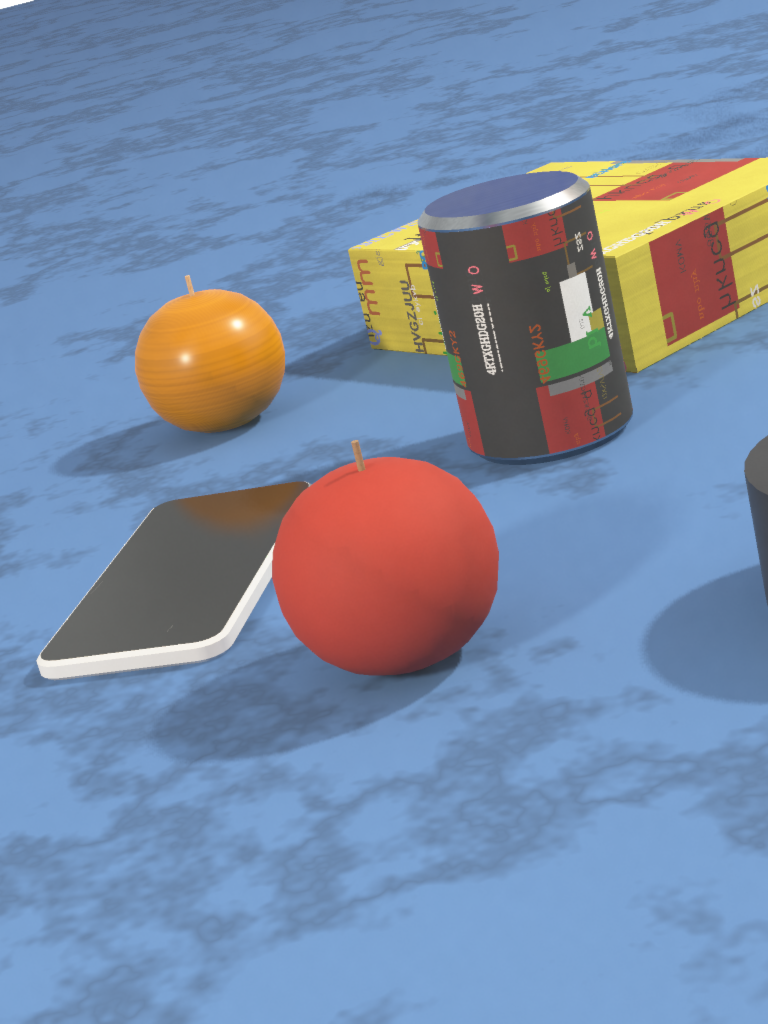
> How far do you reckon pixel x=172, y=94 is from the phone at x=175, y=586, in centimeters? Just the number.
168.6
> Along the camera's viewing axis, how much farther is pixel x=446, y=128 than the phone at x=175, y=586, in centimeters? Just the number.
89.4
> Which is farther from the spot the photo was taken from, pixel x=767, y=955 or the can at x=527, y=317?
can at x=527, y=317
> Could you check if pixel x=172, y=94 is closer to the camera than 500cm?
Yes.
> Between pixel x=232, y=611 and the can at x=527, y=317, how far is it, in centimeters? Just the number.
17.8
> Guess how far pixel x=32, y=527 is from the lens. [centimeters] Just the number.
87.2
